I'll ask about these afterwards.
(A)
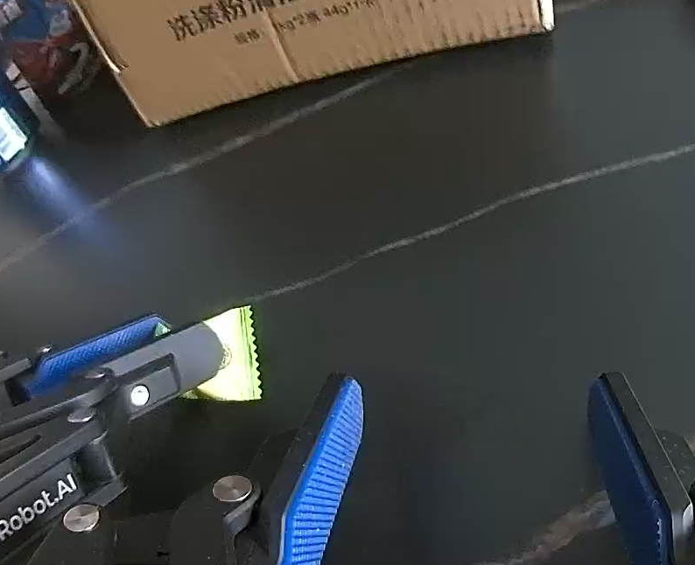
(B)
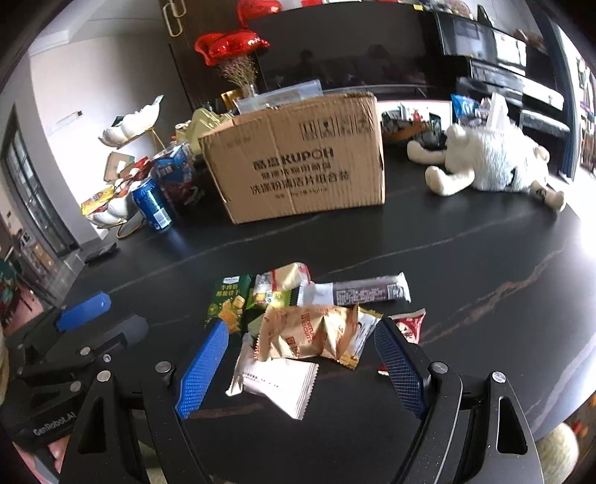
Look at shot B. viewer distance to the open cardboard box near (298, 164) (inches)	11
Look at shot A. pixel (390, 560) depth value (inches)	5
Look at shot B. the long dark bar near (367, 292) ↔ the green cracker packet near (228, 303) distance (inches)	6
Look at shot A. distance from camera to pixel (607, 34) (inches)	8
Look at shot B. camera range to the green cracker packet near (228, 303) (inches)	9
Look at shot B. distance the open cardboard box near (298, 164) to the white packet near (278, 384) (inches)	10
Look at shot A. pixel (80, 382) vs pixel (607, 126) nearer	pixel (80, 382)
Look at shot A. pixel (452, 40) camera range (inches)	9
